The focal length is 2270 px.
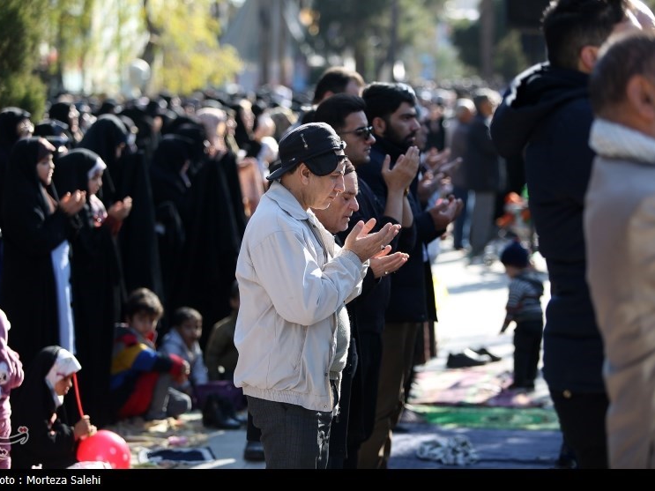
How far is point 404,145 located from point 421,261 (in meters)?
0.60

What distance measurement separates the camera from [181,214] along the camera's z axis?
58.8ft

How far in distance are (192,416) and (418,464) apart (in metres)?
2.88

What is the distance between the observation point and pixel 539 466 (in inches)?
512

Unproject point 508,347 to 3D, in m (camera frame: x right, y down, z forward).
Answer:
(1.58, 0.89, 19.83)

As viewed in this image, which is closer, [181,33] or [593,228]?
[593,228]

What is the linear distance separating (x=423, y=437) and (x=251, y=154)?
5.40m

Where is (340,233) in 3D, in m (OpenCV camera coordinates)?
(0.06, -0.06, 10.35)

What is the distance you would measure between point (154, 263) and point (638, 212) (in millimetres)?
11536

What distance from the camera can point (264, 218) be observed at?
26.0 feet

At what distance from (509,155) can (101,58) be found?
48.2 m

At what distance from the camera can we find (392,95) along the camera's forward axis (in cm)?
1141

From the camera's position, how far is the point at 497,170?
94.2 feet

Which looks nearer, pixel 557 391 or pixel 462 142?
pixel 557 391

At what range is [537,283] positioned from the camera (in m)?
16.5

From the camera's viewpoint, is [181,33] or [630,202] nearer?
[630,202]

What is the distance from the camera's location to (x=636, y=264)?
518 cm

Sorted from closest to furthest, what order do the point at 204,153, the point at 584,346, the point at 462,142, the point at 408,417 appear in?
the point at 584,346
the point at 408,417
the point at 204,153
the point at 462,142

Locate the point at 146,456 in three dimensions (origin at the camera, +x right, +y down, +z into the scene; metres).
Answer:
(-1.07, 1.25, 13.46)

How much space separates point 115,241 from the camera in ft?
47.3

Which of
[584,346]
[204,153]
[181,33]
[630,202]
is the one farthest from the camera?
[181,33]

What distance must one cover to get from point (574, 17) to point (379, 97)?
4465 mm

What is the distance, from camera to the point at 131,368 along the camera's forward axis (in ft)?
48.8
